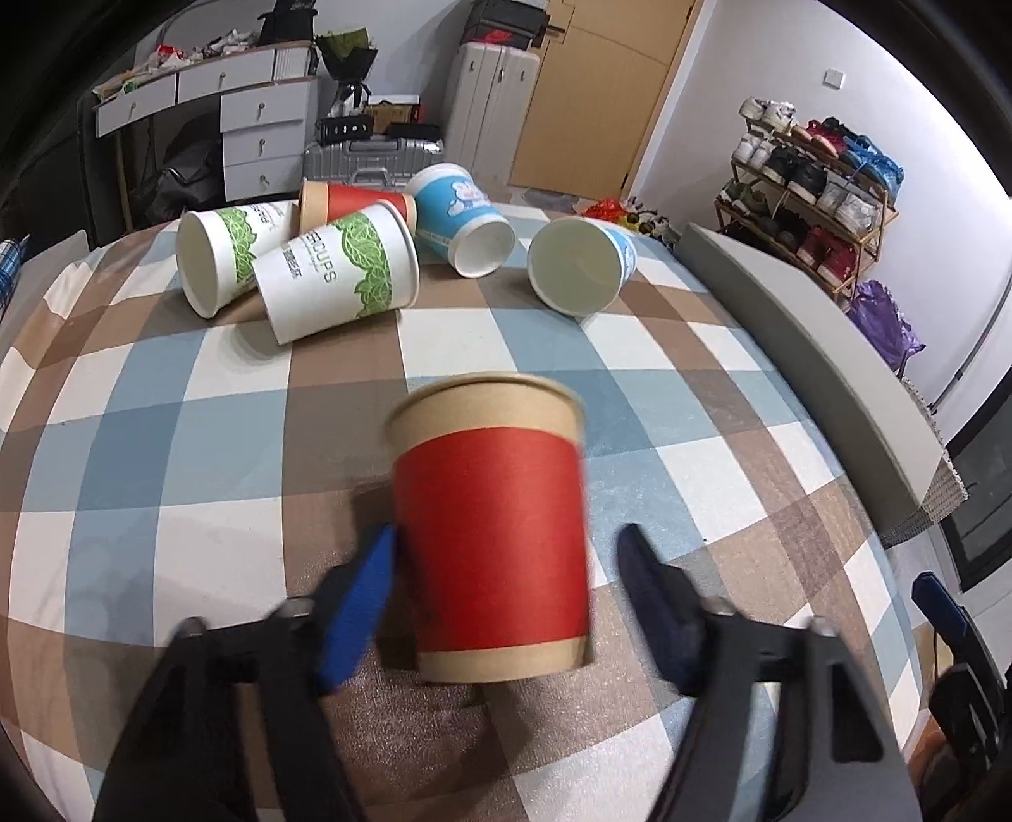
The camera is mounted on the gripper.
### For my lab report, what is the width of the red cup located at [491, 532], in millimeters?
51 mm or so.

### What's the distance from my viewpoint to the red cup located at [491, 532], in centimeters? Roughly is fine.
Its depth is about 9 cm.

